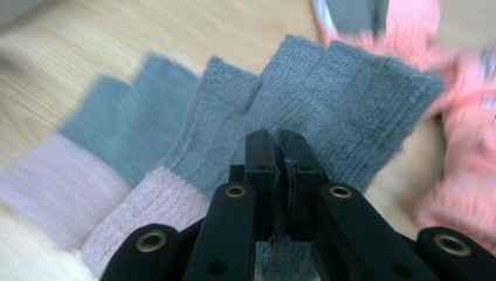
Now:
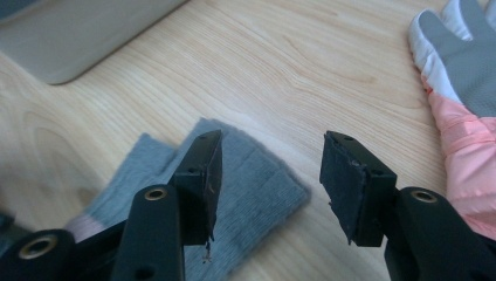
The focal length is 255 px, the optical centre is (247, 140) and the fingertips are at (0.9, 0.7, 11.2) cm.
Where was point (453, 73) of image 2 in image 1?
[333, 12]
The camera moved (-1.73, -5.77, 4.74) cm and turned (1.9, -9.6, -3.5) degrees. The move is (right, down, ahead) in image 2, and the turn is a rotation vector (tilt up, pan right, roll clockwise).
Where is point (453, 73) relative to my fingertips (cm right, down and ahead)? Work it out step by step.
In image 1: (333, 12)
Lens distortion: small
Without the rotation = (333, 12) rotated by (-1.9, 9.6, 3.5) degrees = (390, 20)
Shift in x = 390 - 453 = -63 px
Pixels from centre = 390 - 247 = 143 px
Depth = (focal length * move right - pixels from centre * move ahead) / shift = (255 * (-1.73) - 143 * 4.74) / (-63) = (-441.15 - 677.82) / (-63) = -1118.97 / (-63) = 17.8 cm
Right of the camera = (x - centre x) * depth / focal length = (453 - 247) * 17.8 / 255 = 14.4 cm
Down from the camera = (y - centre y) * depth / focal length = (73 - 140) * 17.8 / 255 = -4.7 cm
From the fingertips = (right, down, depth) - fingertips = (14.4, -4.7, 17.8) - (0.9, 0.7, 11.2) = (13.5, -5.4, 6.6) cm
Between the fingers? no
